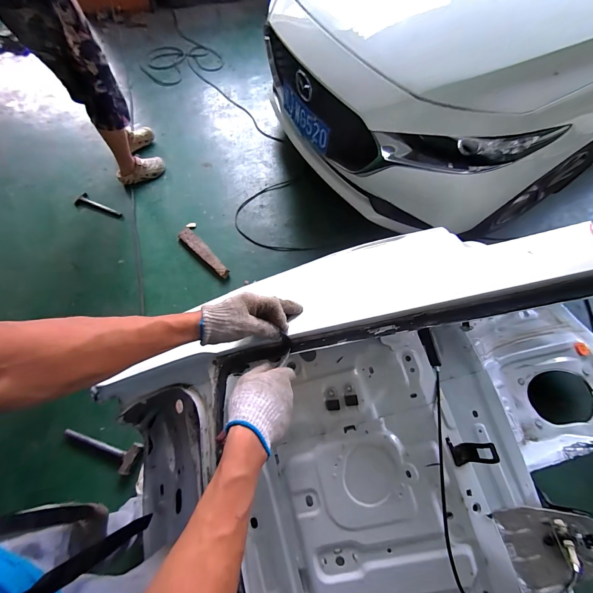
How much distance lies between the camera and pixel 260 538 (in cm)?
47.1

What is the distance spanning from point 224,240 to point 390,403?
135.2 cm

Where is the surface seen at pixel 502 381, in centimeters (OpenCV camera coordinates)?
(84.8, 34.9, 114.3)

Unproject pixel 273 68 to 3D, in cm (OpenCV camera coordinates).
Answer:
(-12.7, -123.9, 150.9)

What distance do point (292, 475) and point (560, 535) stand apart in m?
0.48

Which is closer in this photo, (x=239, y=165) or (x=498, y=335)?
(x=498, y=335)

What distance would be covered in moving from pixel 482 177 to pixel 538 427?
106.3 centimetres

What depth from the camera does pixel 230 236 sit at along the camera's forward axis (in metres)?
1.61

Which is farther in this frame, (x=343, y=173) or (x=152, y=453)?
(x=343, y=173)

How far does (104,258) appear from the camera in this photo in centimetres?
153.6

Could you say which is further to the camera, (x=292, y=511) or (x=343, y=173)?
(x=343, y=173)

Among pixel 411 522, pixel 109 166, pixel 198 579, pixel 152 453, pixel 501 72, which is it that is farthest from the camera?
pixel 109 166

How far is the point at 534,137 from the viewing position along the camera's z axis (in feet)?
3.24

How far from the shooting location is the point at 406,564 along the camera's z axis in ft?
1.43

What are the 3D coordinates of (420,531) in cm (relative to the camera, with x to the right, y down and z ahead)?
(19.5, 37.0, 43.8)

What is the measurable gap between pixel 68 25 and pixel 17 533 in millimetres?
1659

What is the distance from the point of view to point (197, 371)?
1.842ft

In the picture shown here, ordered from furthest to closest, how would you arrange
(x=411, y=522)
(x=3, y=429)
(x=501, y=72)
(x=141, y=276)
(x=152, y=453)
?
(x=141, y=276), (x=3, y=429), (x=501, y=72), (x=152, y=453), (x=411, y=522)

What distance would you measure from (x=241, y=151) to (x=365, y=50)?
0.93 m

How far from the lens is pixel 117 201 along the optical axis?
5.653 ft

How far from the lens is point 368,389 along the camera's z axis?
0.49 metres

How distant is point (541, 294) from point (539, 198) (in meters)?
1.68

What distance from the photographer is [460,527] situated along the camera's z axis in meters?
0.44
